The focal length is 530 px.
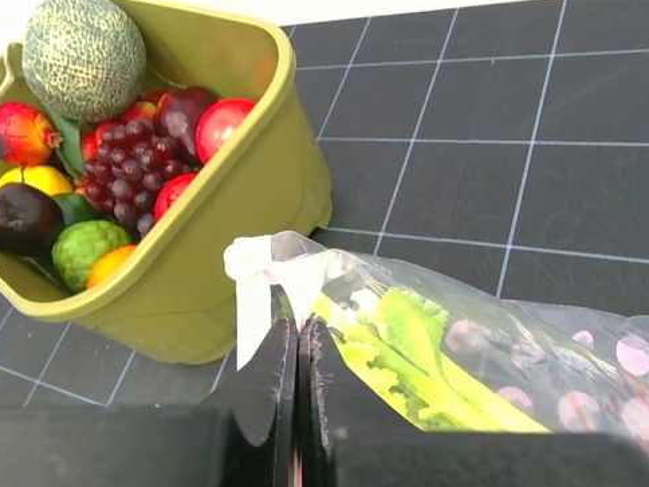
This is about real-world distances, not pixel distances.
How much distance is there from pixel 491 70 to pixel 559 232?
0.654 feet

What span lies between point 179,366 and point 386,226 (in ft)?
0.744

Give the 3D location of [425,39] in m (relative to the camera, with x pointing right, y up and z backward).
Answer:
(0.110, 0.221, -0.587)

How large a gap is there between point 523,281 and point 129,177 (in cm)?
35.3

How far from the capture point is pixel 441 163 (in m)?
0.489

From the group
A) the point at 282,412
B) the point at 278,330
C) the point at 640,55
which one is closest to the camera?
the point at 282,412

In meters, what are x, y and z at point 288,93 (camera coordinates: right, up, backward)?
(-0.025, 0.104, -0.370)

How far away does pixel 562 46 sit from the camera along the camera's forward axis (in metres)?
0.513

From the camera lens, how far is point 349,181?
51.6 centimetres

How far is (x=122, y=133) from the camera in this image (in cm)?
50.3

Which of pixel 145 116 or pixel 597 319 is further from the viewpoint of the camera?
pixel 145 116

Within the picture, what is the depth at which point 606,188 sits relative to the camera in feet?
1.375

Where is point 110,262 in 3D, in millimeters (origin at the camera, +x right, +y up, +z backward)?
(-185, -16, -448)

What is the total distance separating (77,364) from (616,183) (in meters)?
0.514

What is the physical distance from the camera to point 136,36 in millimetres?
513

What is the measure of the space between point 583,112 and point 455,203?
0.137 meters

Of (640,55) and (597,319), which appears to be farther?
(640,55)

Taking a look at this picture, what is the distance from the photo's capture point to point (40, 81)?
18.63 inches

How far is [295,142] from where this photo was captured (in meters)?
0.397

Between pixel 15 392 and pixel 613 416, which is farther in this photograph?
pixel 15 392

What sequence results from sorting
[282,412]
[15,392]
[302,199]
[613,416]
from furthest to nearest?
1. [15,392]
2. [302,199]
3. [613,416]
4. [282,412]

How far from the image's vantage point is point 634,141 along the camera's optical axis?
433mm

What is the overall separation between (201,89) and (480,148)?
275 millimetres
